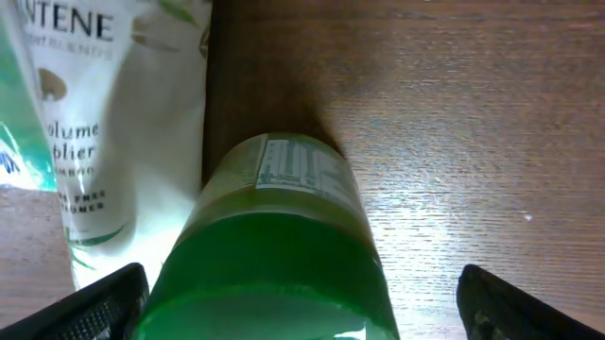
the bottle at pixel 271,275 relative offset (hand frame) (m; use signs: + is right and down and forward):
[-0.006, -0.024, -0.023]
